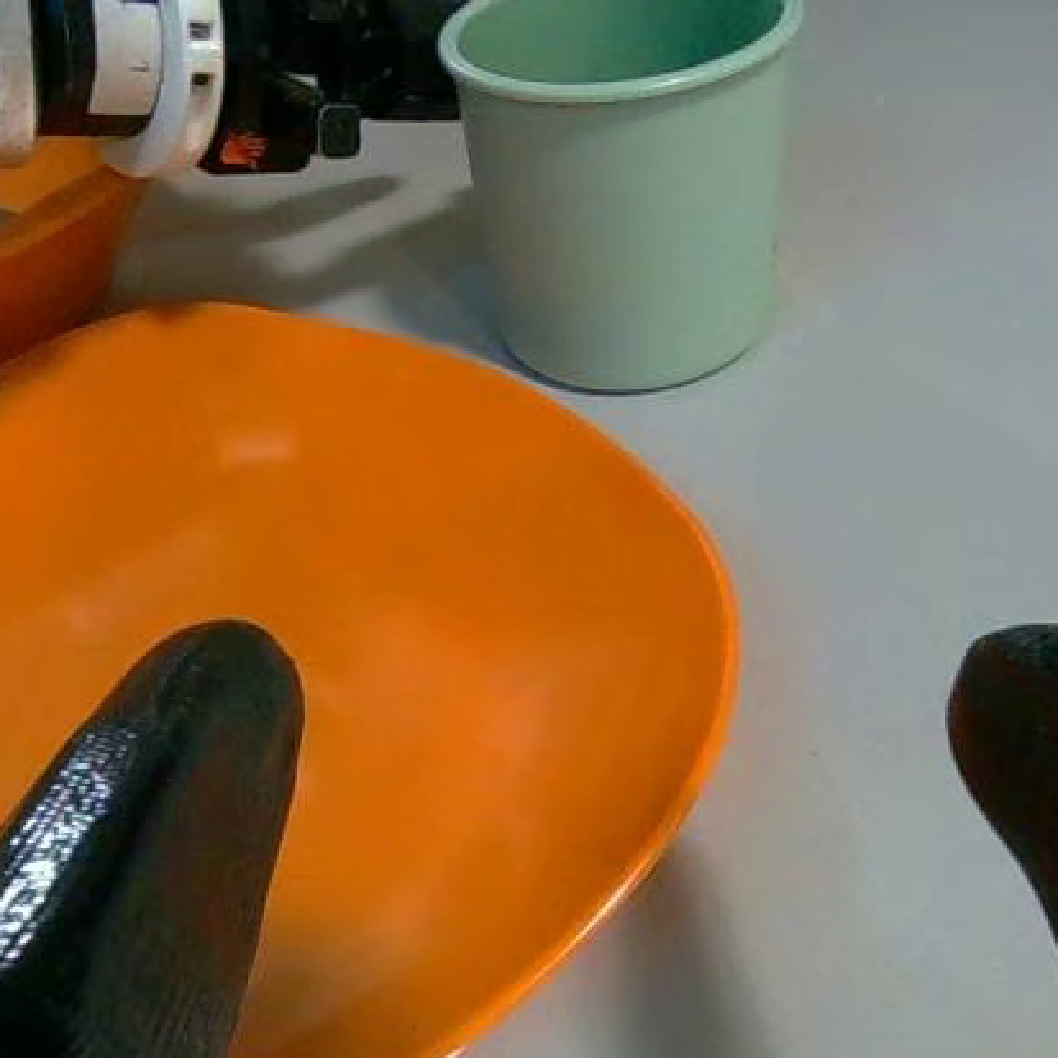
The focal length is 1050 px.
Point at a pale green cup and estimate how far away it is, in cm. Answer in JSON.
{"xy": [621, 116], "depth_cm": 22.5}
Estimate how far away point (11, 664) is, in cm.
24.1
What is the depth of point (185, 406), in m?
0.269
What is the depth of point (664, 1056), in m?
0.158
